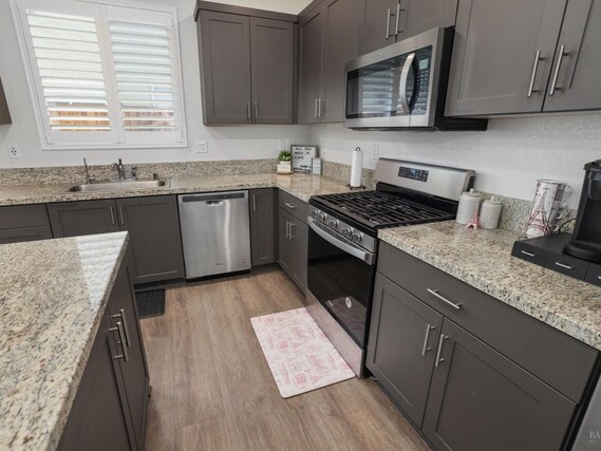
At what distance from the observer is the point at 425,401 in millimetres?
1372

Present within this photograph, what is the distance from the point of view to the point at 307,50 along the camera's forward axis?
2.71 m

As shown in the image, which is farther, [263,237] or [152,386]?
[263,237]

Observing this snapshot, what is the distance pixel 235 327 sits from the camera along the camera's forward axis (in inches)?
88.2

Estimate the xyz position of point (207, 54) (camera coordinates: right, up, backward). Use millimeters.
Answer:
(-787, 1442, -2621)

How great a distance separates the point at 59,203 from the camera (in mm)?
2216

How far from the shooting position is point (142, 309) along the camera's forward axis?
2.43 m

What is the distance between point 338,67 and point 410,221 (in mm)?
1347

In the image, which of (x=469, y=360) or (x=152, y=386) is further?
(x=152, y=386)

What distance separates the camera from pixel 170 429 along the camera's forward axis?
1.48m

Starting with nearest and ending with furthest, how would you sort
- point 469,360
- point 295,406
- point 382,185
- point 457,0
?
1. point 469,360
2. point 457,0
3. point 295,406
4. point 382,185

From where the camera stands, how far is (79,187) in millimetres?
2644

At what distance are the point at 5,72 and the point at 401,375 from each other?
3.50 meters

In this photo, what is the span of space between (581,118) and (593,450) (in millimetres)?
1165

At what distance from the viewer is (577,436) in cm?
83

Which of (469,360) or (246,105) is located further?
(246,105)

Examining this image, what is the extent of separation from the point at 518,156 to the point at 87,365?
72.7 inches

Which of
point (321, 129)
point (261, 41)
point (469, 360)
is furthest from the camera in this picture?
point (321, 129)

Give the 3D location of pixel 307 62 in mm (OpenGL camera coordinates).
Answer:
(59, 1411, -2733)

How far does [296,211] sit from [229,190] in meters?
0.62

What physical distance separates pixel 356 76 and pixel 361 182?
84 centimetres

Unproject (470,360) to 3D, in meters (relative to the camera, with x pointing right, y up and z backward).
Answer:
(0.60, -0.48, -1.14)

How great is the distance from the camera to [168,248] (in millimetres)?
2640
